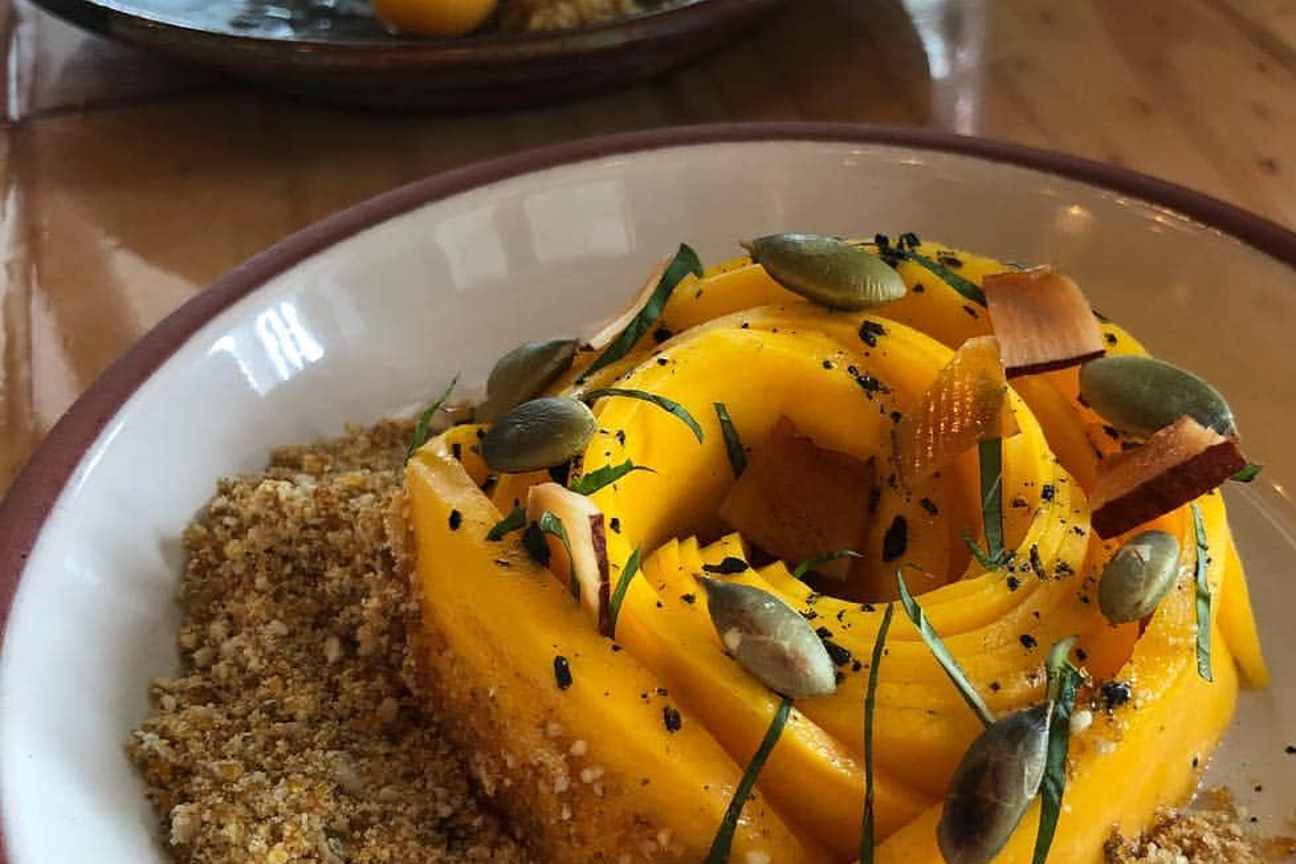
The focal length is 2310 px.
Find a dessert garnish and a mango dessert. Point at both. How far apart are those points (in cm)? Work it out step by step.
Dessert garnish: at (827, 270), depth ≈ 26.2 cm
Mango dessert: at (836, 607), depth ≈ 24.1 cm
Difference in the image plane ≈ 3.7 cm
Depth difference = 26.2 − 24.1 = 2.1 cm
Total distance = √(difference in the image plane² + depth difference²) = √(3.7² + 2.1²) = 4.3 cm
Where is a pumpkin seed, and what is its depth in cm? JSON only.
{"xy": [993, 789], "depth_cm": 22.0}
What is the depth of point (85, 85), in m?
0.39
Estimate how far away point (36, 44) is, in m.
0.41
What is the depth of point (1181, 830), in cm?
24.4
